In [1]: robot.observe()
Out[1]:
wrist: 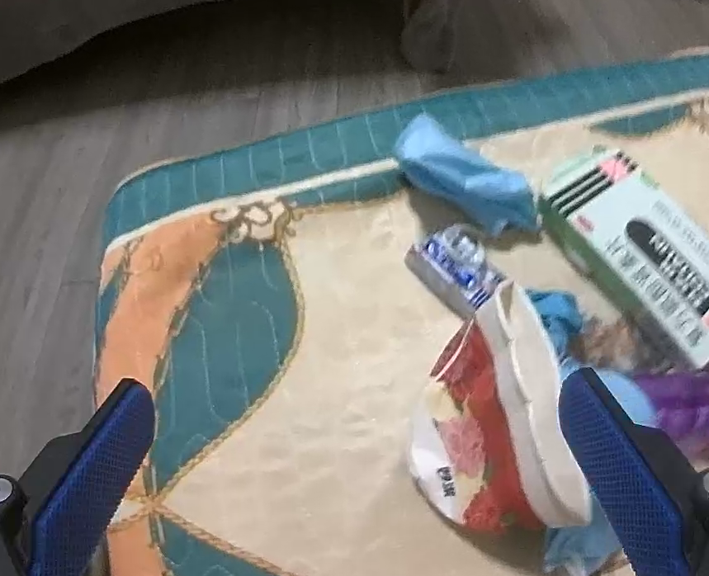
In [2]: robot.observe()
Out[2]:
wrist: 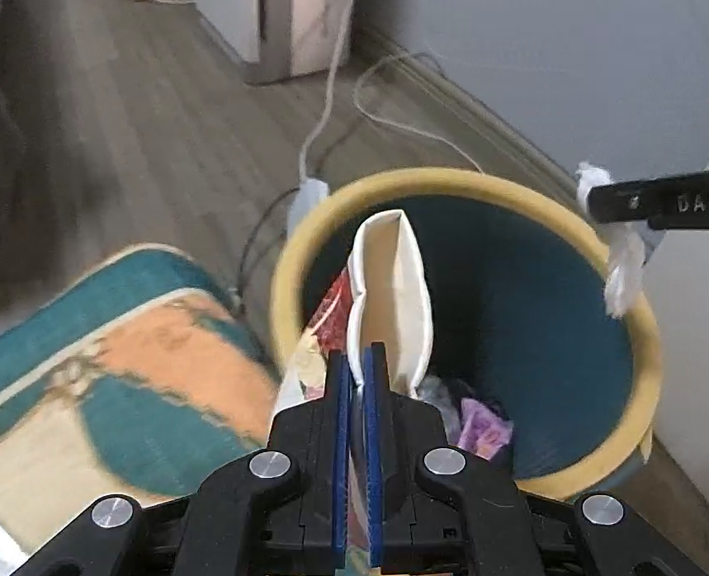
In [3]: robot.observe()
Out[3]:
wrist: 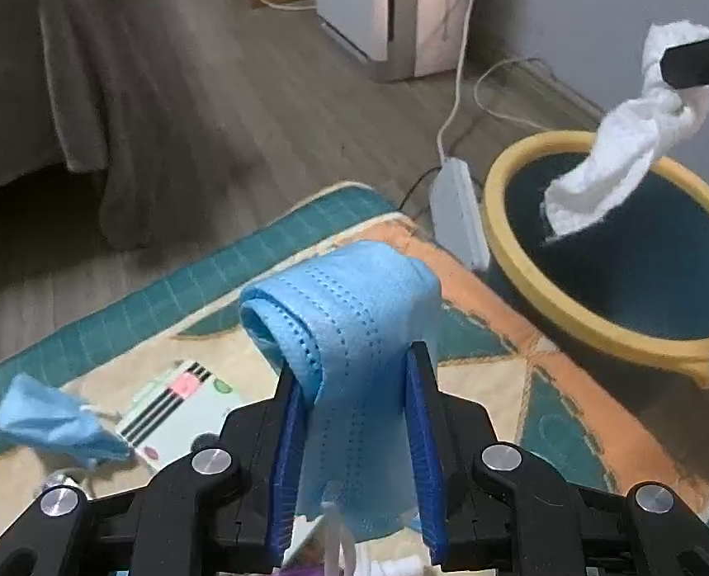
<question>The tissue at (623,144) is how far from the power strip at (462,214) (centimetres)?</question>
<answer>approx. 48.6 centimetres</answer>
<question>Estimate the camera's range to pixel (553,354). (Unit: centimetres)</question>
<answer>approx. 31.3 centimetres</answer>
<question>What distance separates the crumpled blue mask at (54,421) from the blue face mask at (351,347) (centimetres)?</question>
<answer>approx. 23.4 centimetres</answer>
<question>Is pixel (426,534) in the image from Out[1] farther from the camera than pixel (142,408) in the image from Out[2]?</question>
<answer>no</answer>
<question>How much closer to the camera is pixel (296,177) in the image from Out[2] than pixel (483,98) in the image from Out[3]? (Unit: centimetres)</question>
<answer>21.5 centimetres</answer>
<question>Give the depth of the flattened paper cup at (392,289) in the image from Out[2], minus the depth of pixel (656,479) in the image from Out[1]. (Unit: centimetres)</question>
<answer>6.5 centimetres</answer>
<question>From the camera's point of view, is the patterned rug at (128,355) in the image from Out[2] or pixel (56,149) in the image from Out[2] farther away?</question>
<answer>pixel (56,149) in the image from Out[2]</answer>
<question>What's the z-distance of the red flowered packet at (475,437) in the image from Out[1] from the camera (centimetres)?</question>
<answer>approx. 18.6 centimetres</answer>
